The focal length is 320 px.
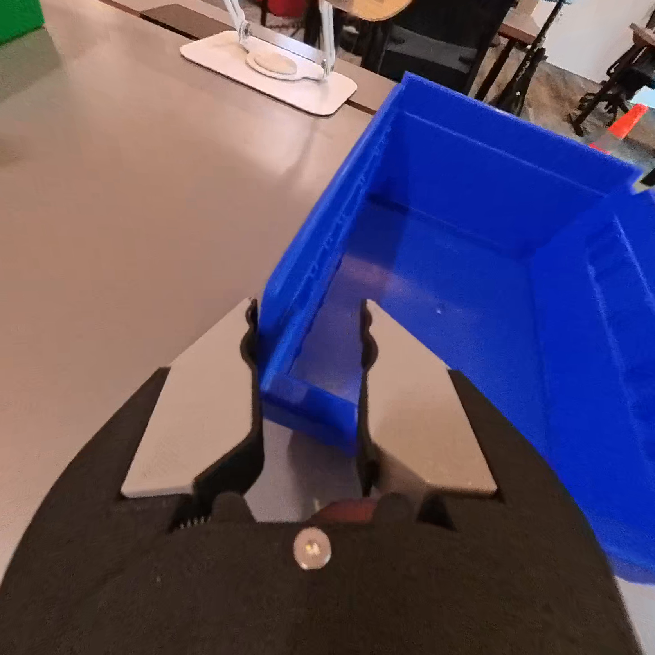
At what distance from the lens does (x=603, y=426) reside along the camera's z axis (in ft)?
0.637

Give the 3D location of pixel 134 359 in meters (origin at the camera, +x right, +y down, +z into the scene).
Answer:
(-0.115, 0.019, 0.179)

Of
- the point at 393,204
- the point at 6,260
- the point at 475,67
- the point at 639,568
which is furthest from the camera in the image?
the point at 475,67

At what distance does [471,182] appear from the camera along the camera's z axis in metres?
0.305

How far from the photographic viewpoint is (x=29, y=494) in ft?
0.436

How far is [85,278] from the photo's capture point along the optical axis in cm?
20.0

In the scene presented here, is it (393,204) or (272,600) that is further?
(393,204)

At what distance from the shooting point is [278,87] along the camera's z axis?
43.0 cm

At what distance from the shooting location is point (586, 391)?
215 mm

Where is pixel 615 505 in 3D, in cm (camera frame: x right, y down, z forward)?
(14.6, 9.1, 16.9)

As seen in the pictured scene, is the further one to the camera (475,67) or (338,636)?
(475,67)

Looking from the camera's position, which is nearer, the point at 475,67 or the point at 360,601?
the point at 360,601

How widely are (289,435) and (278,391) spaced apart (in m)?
0.065

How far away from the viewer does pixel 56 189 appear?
23.4 centimetres

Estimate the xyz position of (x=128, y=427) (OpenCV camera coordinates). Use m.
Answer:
(-0.047, 0.023, 0.071)

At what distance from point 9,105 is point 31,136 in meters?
0.053

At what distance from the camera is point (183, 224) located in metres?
0.249

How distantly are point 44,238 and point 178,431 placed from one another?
0.747ft

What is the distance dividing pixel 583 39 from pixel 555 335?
6.946 metres

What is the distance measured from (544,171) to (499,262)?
3.23 inches

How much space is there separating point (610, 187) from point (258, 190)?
30.2 cm

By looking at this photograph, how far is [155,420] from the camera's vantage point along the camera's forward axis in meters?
0.073

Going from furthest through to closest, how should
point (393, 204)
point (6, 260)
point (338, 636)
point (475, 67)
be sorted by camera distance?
point (475, 67) → point (393, 204) → point (6, 260) → point (338, 636)
